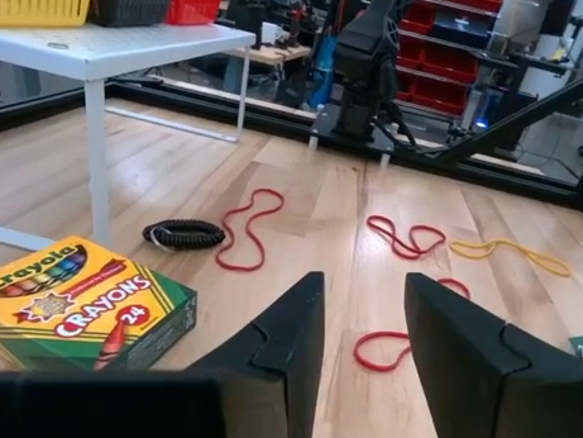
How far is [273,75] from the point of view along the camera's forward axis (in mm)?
2425

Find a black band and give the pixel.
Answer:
(185, 232)

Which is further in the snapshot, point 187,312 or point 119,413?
point 187,312

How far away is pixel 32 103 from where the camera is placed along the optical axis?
0.50 meters

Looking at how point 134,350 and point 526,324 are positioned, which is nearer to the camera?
point 134,350

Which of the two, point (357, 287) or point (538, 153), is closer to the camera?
point (357, 287)

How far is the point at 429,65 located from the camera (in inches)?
148.00

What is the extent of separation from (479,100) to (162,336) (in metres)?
3.90

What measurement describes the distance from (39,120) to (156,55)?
0.952ft

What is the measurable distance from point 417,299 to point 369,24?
517 mm

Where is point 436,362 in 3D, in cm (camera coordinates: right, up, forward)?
(2.9, -2.9, 8.0)

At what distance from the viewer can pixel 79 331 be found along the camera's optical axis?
0.20 meters

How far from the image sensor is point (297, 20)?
216.0 centimetres

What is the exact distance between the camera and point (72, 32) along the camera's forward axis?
28.6cm

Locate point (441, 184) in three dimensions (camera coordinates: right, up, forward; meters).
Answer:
(0.213, 0.049, 0.561)

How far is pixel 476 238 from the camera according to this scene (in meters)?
0.43

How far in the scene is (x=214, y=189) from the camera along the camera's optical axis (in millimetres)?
425

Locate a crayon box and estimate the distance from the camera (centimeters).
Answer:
(61, 301), 22.1 centimeters

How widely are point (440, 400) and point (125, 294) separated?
0.19 meters
